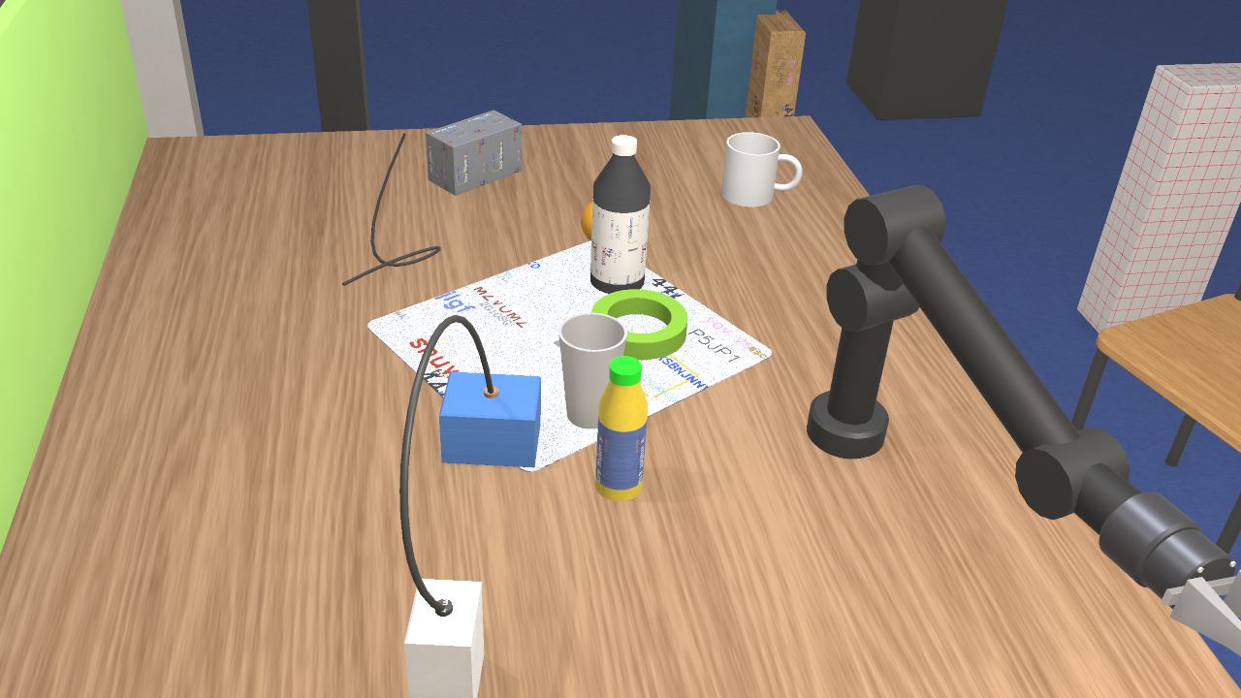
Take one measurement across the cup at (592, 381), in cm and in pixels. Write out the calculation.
Real size ≈ 12.2 cm
Opposite edges: (592, 313), (592, 428)
Apparent size = 428 - 313 = 115 px
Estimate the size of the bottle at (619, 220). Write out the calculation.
Real size ≈ 19.7 cm
Opposite edges: (616, 291), (624, 134)
Apparent size = √((624 - 616)² + (291 - 134)²) = 157 px
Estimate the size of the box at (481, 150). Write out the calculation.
Real size ≈ 14.2 cm
Opposite edges: (428, 168), (521, 137)
Apparent size = √((521 - 428)² + (168 - 137)²) = 98 px
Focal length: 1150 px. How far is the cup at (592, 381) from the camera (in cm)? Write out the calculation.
Distance from the camera = focal length × real size / apparent size = 1150 × 12.2 / 115 = 122.0 cm
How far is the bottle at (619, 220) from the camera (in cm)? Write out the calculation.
Distance from the camera = focal length × real size / apparent size = 1150 × 19.7 / 157 = 144.3 cm
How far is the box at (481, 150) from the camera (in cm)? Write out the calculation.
Distance from the camera = focal length × real size / apparent size = 1150 × 14.2 / 98 = 166.6 cm
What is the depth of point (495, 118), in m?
1.673
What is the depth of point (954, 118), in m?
4.279
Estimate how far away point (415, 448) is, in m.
1.183
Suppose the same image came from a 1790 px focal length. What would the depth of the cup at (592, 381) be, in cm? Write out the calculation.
Distance from the camera = focal length × real size / apparent size = 1790 × 12.2 / 115 = 189.9 cm
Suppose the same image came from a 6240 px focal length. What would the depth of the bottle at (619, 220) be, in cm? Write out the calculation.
Distance from the camera = focal length × real size / apparent size = 6240 × 19.7 / 157 = 783.0 cm
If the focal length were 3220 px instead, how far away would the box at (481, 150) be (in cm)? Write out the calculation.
Distance from the camera = focal length × real size / apparent size = 3220 × 14.2 / 98 = 466.6 cm
